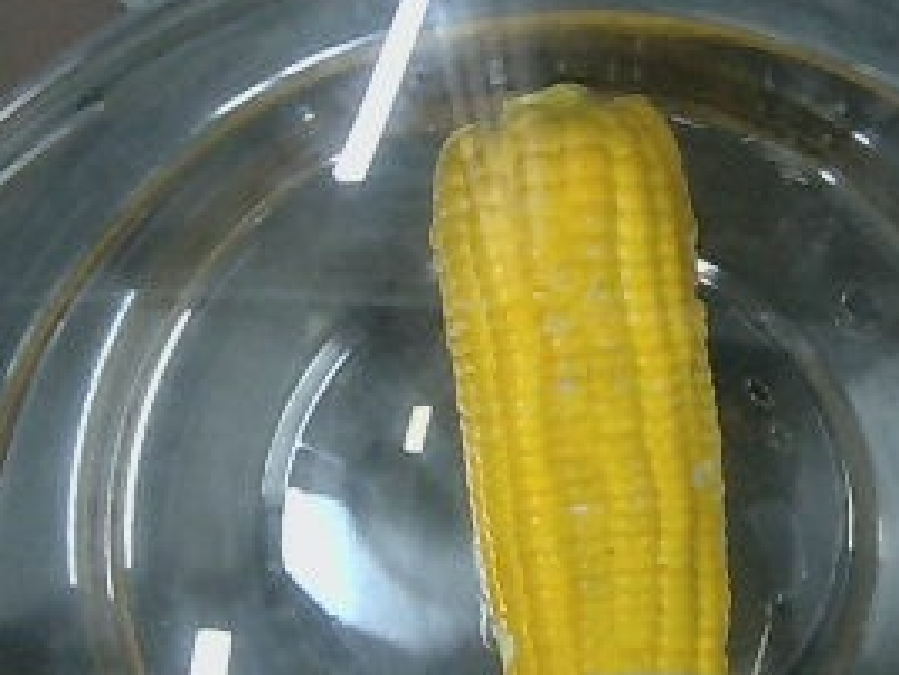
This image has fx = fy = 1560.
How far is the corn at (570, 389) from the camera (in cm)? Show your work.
Physical size: about 4.6 cm
Edge pixels: (460, 403), (709, 372)
Size in pixels = sqrt((709 - 460)^2 + (403 - 372)^2) = 251 px
Distance from the camera = focal length * physical size / size in pixels = 1560 * 4.6 / 251 = 28.6 cm
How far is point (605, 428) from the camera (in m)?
0.279
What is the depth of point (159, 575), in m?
0.271
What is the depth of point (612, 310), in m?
0.277
